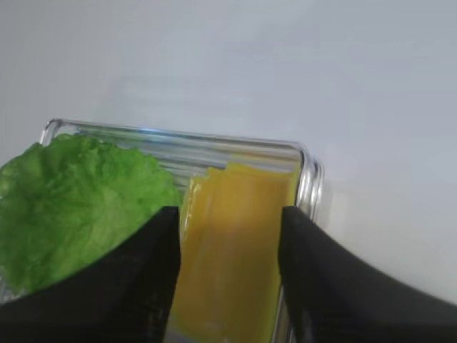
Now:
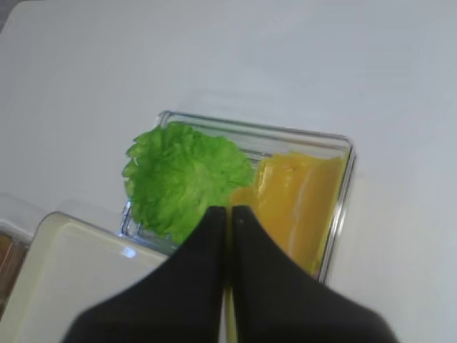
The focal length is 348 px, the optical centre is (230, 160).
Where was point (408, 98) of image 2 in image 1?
[404, 59]
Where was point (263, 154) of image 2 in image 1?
[195, 169]
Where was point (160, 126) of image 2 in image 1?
[39, 145]
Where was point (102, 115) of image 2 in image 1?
[17, 129]
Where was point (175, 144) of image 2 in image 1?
[71, 166]
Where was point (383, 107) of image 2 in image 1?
[366, 78]
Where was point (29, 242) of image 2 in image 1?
out of view
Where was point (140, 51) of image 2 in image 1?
[56, 42]
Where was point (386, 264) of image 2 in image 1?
hidden
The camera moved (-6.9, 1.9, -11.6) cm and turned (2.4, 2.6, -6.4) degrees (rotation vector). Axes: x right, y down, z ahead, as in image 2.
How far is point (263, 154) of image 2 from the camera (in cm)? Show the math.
Same point in image 1: (195, 169)
Lens distortion: small
Without the rotation = (195, 169) rotated by (-2.4, -2.6, 6.4) degrees = (177, 179)
Shift in x = 177 - 263 = -86 px
Pixels from centre = 177 - 230 = -53 px
Depth = (focal length × move right - pixels from centre × move ahead) / shift = (348 × (-6.9) - (-53) × (-11.6)) / (-86) = (-2401.2 - 614.8) / (-86) = -3016 / (-86) = 35.1 cm
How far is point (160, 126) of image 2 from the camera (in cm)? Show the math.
Same point in image 1: (39, 145)
Lens distortion: small
Without the rotation = (39, 145) rotated by (-2.4, -2.6, 6.4) degrees = (21, 137)
Shift in x = 21 - 160 = -139 px
Pixels from centre = 21 - 230 = -209 px
Depth = (focal length × move right - pixels from centre × move ahead) / shift = (348 × (-6.9) - (-209) × (-11.6)) / (-139) = (-2401.2 - 2424.4) / (-139) = -4825.6 / (-139) = 34.7 cm
